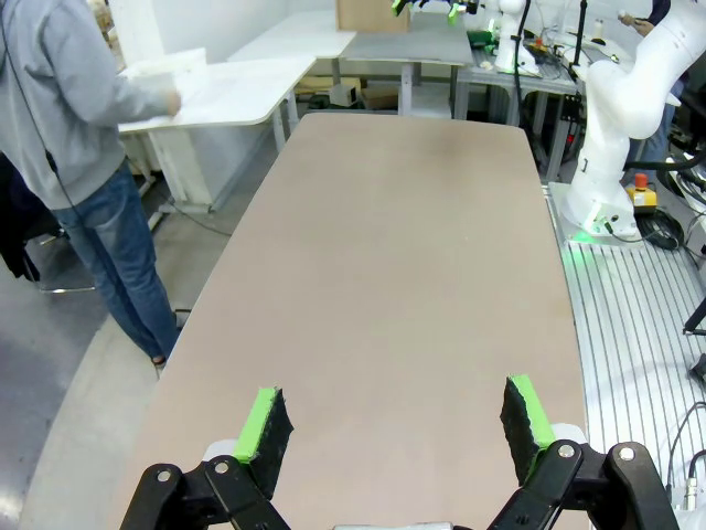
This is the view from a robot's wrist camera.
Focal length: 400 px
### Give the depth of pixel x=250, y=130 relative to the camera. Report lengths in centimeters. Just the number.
252.3

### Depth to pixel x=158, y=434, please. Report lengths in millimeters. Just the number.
470

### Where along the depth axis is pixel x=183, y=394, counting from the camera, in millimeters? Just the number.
512

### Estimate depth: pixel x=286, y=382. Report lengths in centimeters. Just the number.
52.2

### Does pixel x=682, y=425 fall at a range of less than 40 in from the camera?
Yep

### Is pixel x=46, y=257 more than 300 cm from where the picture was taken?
Nope

